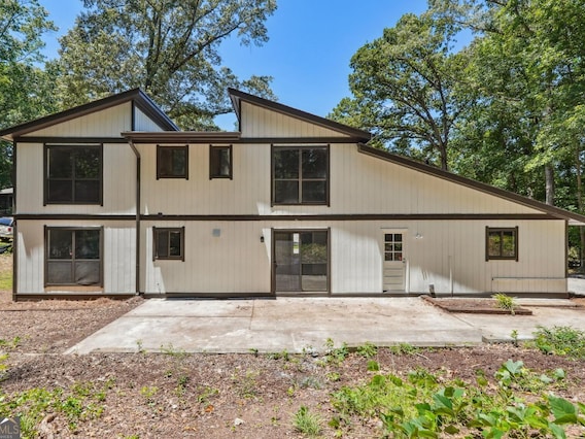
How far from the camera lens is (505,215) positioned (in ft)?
29.0

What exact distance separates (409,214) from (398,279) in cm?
195

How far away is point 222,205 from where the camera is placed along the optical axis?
8.74 m

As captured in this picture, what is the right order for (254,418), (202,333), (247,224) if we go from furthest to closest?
(247,224)
(202,333)
(254,418)

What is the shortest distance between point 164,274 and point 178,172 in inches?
119

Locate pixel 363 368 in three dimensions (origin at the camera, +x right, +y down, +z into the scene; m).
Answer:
(1.05, 2.23, 4.50)

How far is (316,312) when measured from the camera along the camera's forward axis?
7.29 m

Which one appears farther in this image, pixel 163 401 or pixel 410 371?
pixel 410 371

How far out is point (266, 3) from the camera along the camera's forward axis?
1965 centimetres

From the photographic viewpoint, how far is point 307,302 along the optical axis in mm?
8274

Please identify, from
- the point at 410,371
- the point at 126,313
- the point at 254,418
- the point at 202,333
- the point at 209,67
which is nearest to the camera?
the point at 254,418

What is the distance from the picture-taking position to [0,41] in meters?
19.5

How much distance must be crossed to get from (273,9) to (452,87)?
499 inches

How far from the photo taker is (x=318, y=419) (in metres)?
3.20

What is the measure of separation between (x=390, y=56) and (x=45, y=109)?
25.0 m

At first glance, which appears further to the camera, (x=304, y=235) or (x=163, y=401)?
(x=304, y=235)

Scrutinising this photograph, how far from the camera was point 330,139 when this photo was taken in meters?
8.83

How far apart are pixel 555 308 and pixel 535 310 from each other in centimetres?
70

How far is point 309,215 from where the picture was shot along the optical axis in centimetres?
885

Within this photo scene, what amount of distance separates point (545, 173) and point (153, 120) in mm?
18526

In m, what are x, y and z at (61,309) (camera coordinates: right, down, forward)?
(-5.94, 2.31, 7.46)

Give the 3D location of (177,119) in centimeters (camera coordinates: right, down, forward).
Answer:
(-838, -731, 2139)

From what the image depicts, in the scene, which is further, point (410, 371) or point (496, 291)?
point (496, 291)
